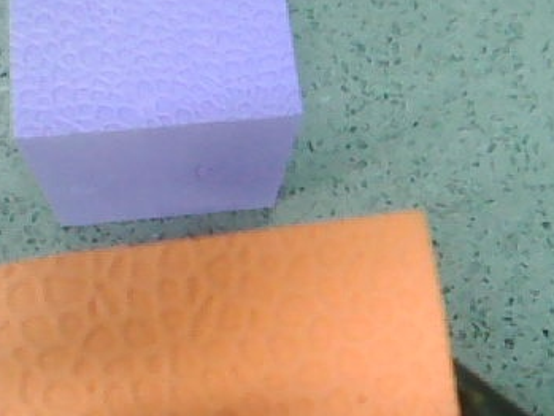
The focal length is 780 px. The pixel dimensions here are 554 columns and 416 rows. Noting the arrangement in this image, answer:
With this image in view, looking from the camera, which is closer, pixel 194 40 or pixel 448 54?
pixel 194 40

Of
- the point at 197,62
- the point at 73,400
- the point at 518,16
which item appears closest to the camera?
the point at 73,400

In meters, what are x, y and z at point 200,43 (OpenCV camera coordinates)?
(-0.016, -0.035, 0.166)

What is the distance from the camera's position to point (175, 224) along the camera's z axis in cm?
21.5

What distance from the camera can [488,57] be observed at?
0.242m

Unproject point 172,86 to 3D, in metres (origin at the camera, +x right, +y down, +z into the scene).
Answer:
(-0.022, -0.025, 0.162)

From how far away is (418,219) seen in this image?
10.0 cm

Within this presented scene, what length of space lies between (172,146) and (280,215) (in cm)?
5.7

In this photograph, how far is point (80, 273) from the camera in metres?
0.093

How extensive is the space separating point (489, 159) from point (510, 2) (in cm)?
5.4

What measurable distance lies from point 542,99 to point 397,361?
164 mm

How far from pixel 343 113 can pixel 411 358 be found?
143mm

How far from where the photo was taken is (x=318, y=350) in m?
0.095

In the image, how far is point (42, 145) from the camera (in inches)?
6.29

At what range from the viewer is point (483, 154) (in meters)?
0.231

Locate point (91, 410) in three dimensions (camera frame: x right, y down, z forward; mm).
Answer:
(-22, 24, 90)

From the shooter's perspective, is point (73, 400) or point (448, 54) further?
point (448, 54)

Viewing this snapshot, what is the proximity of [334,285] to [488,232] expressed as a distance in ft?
0.447

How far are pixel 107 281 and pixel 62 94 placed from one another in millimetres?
78

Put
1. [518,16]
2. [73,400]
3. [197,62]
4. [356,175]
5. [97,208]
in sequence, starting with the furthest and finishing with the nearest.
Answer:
[518,16] → [356,175] → [97,208] → [197,62] → [73,400]

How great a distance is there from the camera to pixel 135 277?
0.094 meters

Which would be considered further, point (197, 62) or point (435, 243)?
point (435, 243)

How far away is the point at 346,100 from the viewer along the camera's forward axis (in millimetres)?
233
